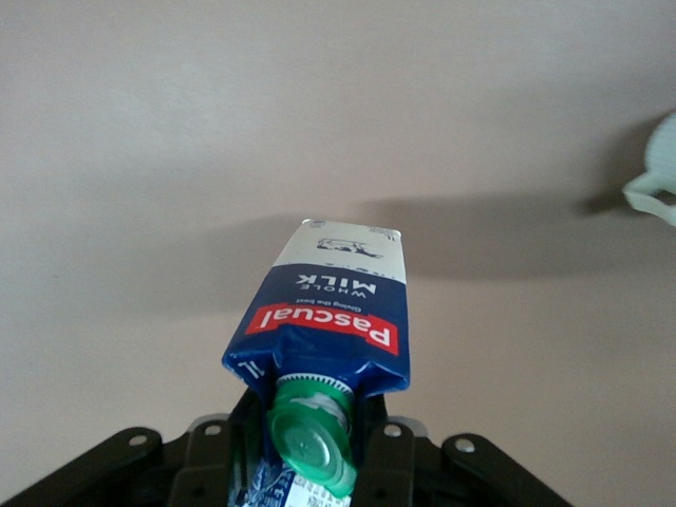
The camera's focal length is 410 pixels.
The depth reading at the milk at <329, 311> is 157 millimeters.
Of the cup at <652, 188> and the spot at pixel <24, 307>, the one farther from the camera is the spot at pixel <24, 307>.
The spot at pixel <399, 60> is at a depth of 344 millimeters.
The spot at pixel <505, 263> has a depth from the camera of 397 millimeters.
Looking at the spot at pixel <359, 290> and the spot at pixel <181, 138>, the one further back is the spot at pixel <181, 138>.
